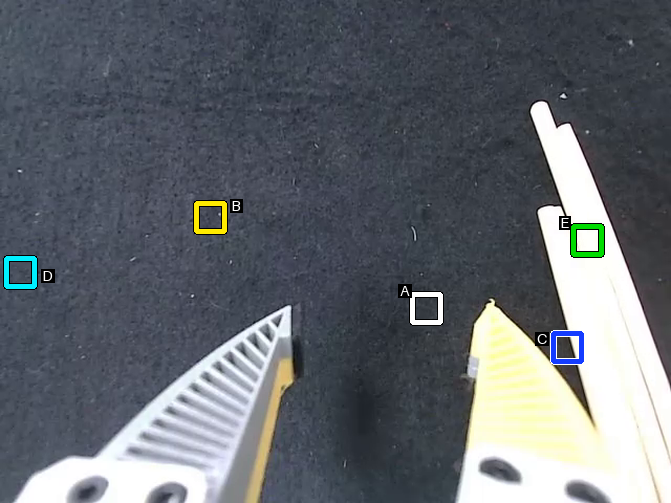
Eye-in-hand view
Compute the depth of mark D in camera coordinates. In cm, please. 17 centimeters.
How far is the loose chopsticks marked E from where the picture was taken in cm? 15 centimeters.
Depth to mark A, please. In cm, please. 15 centimeters.
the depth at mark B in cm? 17 centimeters.
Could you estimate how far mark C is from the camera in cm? 15 centimeters.
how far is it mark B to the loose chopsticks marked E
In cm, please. 13 centimeters.
